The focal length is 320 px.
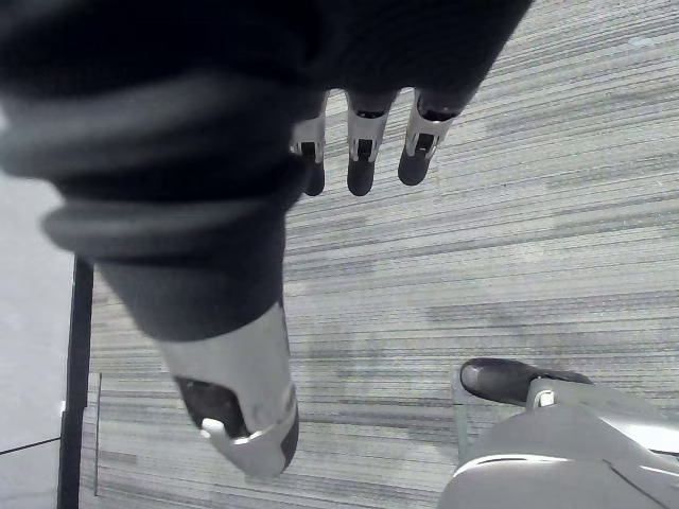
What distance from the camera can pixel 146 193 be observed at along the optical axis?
4.7 cm

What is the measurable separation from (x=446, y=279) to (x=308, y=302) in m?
0.293

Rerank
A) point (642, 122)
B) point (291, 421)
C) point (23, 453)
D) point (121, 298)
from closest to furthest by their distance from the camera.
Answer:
point (121, 298) → point (291, 421) → point (642, 122) → point (23, 453)

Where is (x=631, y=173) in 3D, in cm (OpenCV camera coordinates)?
(49.0, -15.1, 51.5)

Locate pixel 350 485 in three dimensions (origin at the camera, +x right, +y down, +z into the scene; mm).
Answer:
(36, 406, 591)

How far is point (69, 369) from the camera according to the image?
0.874m

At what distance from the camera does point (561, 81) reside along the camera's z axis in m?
0.580

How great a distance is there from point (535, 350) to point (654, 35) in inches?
23.18

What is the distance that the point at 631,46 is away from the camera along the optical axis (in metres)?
0.542

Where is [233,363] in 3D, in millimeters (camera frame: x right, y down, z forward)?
(-20, 20, 65)

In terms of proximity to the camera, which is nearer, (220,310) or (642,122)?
(220,310)

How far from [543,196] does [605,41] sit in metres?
0.307

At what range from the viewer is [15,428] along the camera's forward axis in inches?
28.92

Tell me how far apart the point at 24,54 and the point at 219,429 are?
7.2 cm

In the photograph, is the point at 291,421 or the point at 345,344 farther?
the point at 345,344

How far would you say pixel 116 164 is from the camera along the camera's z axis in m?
0.043

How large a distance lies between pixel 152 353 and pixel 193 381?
941mm

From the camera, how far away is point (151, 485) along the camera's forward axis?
761 mm

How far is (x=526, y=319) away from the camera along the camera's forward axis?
54.0cm

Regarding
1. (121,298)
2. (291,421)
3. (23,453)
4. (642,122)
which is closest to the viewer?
(121,298)

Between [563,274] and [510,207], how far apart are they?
5.62 inches

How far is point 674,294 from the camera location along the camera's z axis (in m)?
0.473

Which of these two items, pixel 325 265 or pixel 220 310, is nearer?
pixel 220 310
